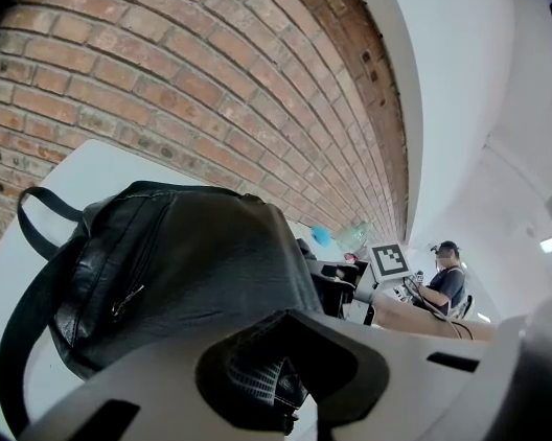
The scene depth at the backpack at column 181, row 270 is 12.5 cm.
Checking pixel column 385, row 125 against pixel column 240, row 218, the one with less depth is pixel column 240, row 218.
Pixel column 167, row 140 appears at a camera distance of 33.8 cm.
Between pixel column 374, row 265 and pixel column 279, row 119, the nearer to the camera turns out to be pixel column 374, row 265.
